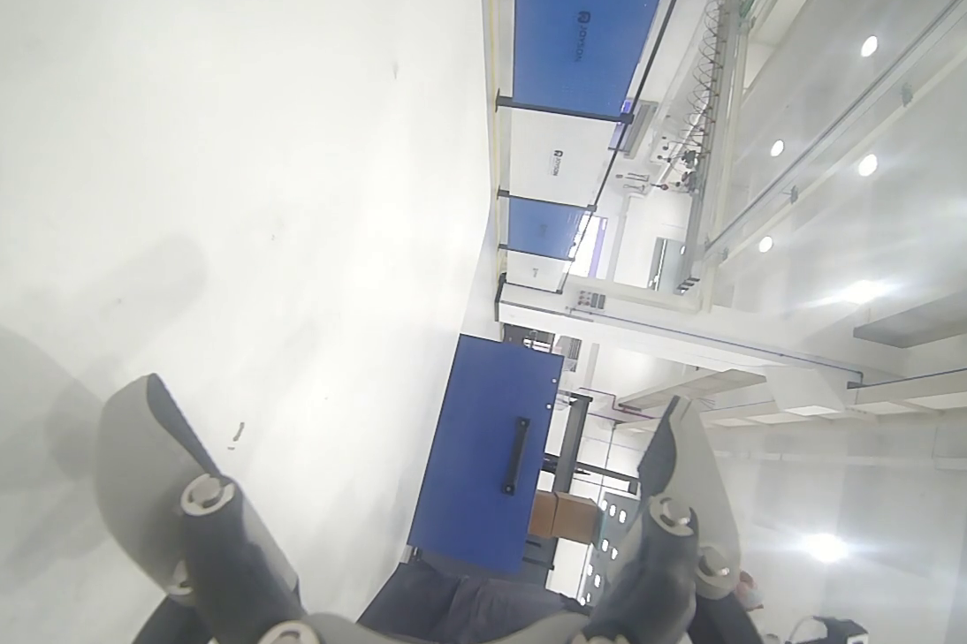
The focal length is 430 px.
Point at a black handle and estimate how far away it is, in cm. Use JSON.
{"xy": [515, 456], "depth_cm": 75.6}
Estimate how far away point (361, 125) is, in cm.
20.9
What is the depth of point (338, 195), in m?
0.20
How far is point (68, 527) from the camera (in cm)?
10.5
